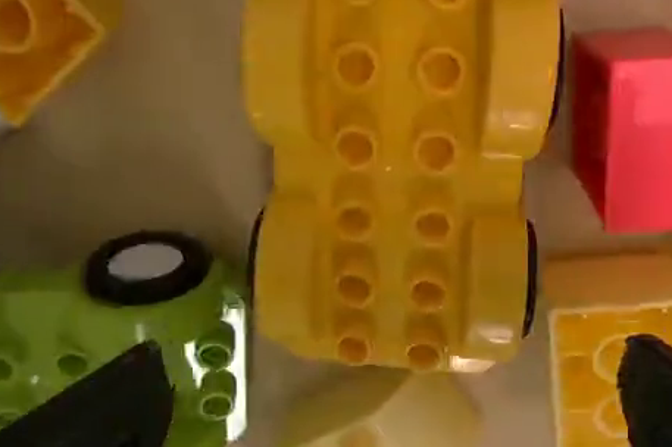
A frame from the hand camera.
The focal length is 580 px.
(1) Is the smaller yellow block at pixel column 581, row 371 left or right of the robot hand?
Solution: Right
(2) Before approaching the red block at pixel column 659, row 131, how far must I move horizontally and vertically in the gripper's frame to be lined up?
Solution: Right 1.8 inches / up 1.3 inches
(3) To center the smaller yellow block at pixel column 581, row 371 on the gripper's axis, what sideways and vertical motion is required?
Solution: Right 1.7 inches / down 1.1 inches
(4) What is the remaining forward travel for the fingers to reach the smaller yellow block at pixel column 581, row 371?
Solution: Roughly 1.1 inches
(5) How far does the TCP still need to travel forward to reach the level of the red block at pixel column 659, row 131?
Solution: Roughly 0.8 inches
